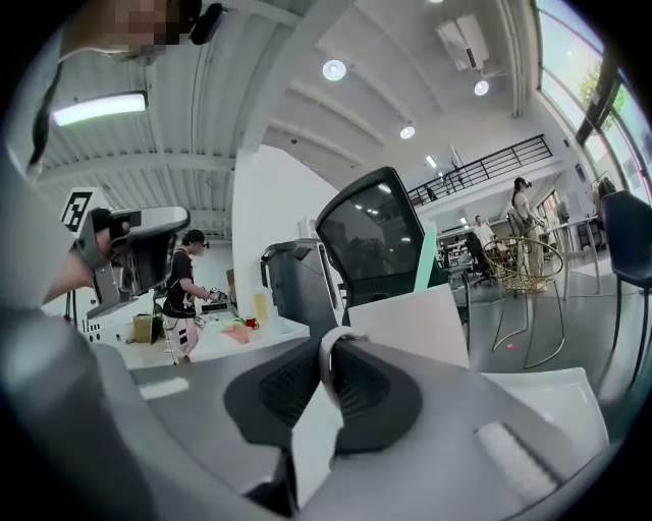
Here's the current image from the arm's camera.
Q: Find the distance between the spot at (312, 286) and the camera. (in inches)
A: Approximately 45.7in.
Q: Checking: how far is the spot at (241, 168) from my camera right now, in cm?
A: Roughly 144.3cm from the viewpoint.
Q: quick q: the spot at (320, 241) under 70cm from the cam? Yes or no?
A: no
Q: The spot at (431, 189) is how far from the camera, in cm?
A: 469.7cm from the camera.
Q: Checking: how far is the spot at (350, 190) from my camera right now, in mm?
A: Somewhere near 479mm.
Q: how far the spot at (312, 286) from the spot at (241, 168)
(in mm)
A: Straight line: 1512mm.
